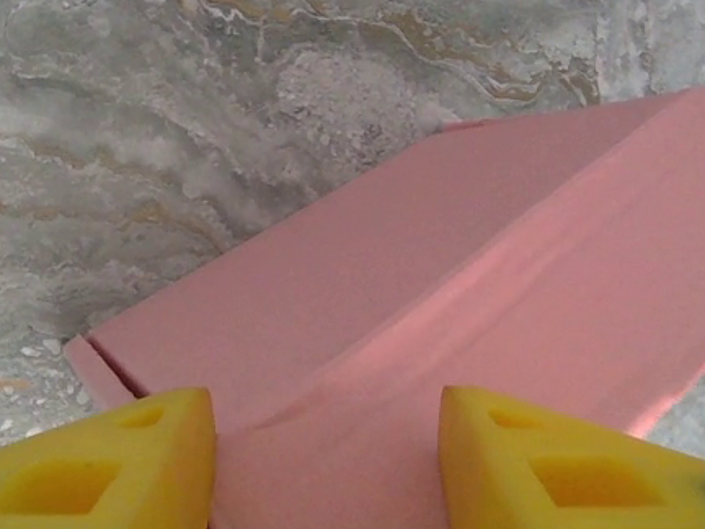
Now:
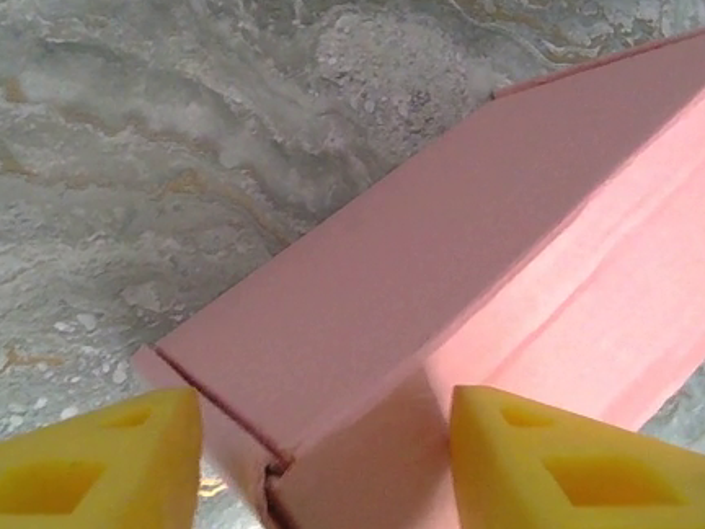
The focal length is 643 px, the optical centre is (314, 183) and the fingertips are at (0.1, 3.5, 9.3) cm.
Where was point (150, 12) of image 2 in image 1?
[119, 49]
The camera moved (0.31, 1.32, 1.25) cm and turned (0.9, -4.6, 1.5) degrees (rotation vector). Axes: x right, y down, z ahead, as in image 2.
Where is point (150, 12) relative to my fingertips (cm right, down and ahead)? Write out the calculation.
Match in image 1: (119, 49)
Lens distortion: small
With the camera's turn undone = (119, 49) rotated by (-0.9, 4.6, -1.5) degrees = (171, 67)
Shift in y = 67 - 12 = 55 px
Pixels from centre = 67 - 183 = -116 px
Depth = (focal length × move down - pixels from centre × move ahead) / shift = (643 × 1.32 - (-116) × 1.25) / 55 = (848.76 - (-145)) / 55 = 993.76 / 55 = 18.1 cm
Right of the camera = (x - centre x) × depth / focal length = (150 - 314) × 18.1 / 643 = -4.6 cm
Down from the camera = (y - centre y) × depth / focal length = (12 - 183) × 18.1 / 643 = -4.8 cm
Offset = (right, down, depth) - fingertips = (-4.6, -4.8, 18.1) - (0.1, 3.5, 9.3) = (-4.7, -8.3, 8.8) cm
Would closing now pinch that exact spot? no
